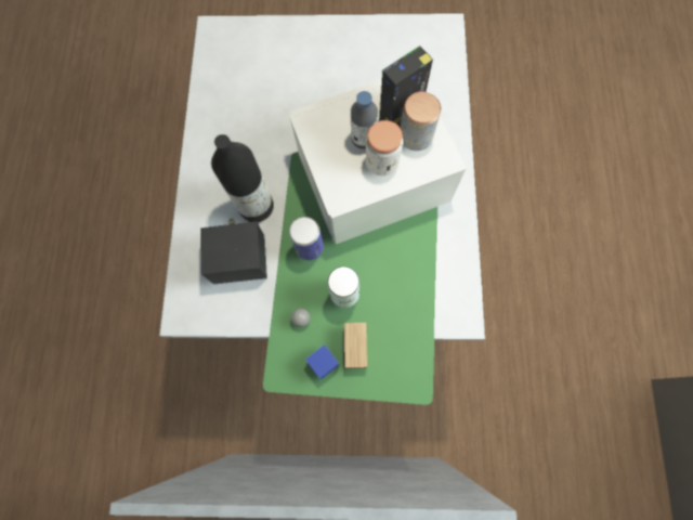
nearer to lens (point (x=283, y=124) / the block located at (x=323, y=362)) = block located at (x=323, y=362)
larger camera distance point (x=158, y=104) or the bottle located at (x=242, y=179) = point (x=158, y=104)
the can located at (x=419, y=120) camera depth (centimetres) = 93.3
